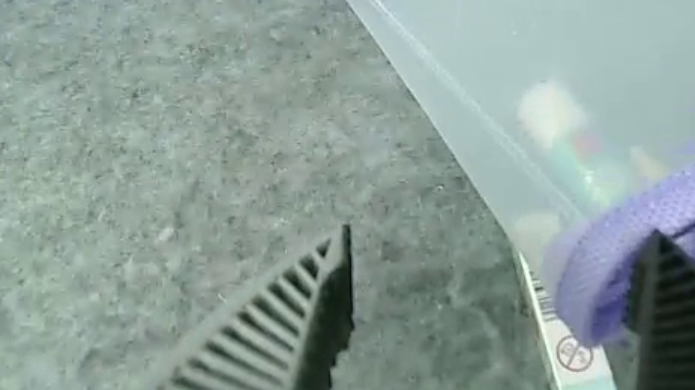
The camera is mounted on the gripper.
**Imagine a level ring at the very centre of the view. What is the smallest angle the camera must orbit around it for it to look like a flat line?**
Approximately 63 degrees

